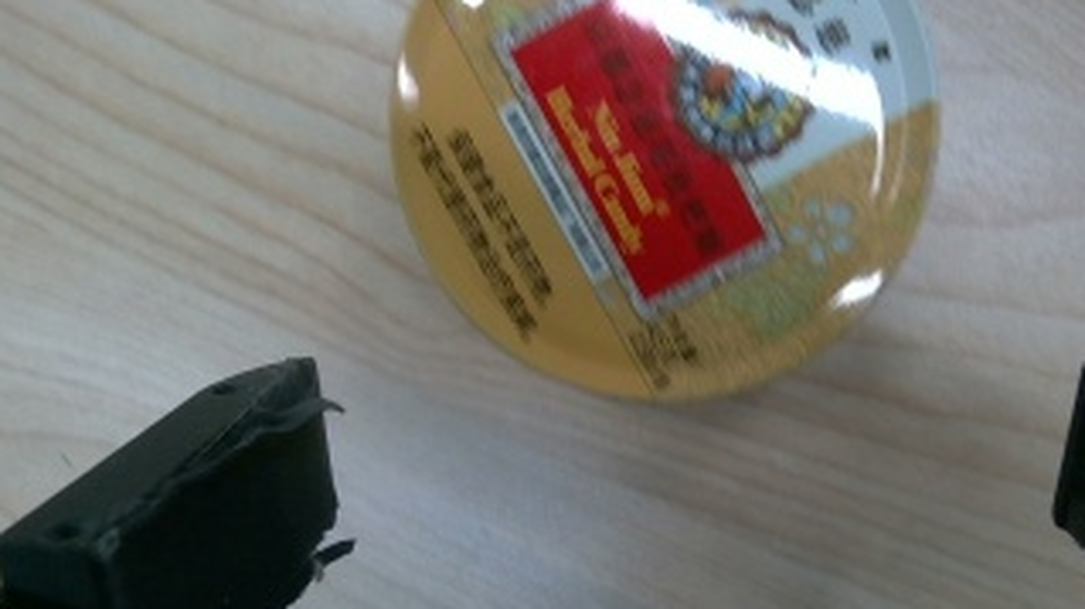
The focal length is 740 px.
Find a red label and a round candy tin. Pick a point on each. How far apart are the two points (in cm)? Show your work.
Red label: pixel (664, 192), depth ≈ 9.4 cm
Round candy tin: pixel (664, 103), depth ≈ 9.2 cm
Difference in the image plane ≈ 1.1 cm
Depth difference = 9.4 - 9.2 = 0.2 cm
Total distance = √(difference in the image plane² + depth difference²) = √(1.1² + 0.2²) = 1.1 cm
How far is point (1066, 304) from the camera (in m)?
0.119
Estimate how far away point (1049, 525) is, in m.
0.126
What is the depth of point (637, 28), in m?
0.090
